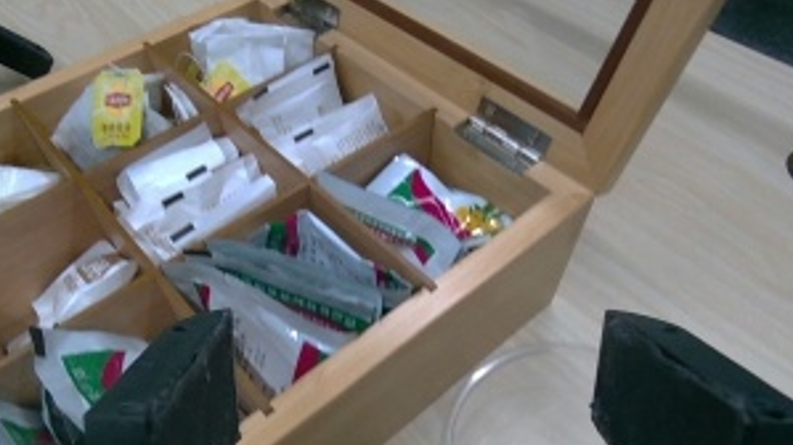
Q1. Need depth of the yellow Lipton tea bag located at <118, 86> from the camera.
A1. about 9.8in

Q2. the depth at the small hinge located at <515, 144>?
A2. about 9.6in

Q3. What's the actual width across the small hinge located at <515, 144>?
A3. about 0.7in

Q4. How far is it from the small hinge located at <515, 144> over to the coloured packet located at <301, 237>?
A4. about 3.9in

